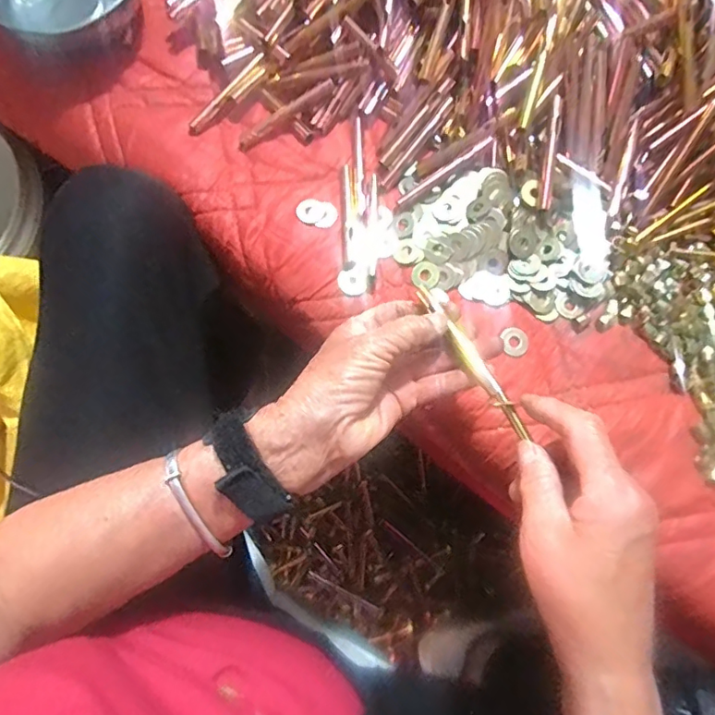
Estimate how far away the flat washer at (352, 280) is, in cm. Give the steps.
Opposite edges: (356, 264), (356, 297)
Actual size ≈ 2.6 cm
Apparent size = 297 − 264 = 33 px
Focal length ≈ 530 px
Depth = focal length × actual size ÷ apparent size = 530 × 2.6 ÷ 33 = 41.8 cm
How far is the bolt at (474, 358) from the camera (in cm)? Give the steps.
Opposite edges: (422, 286), (523, 440)
Actual size ≈ 11.7 cm
Apparent size = √((523 − 422)² + (440 − 286)²) = 184 px
Depth = focal length × actual size ÷ apparent size = 530 × 11.7 ÷ 184 = 33.7 cm
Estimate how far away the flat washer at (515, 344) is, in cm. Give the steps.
Opposite edges: (514, 327), (514, 358)
Actual size ≈ 2.3 cm
Apparent size = 358 − 327 = 31 px
Depth = focal length × actual size ÷ apparent size = 530 × 2.3 ÷ 31 = 39.3 cm
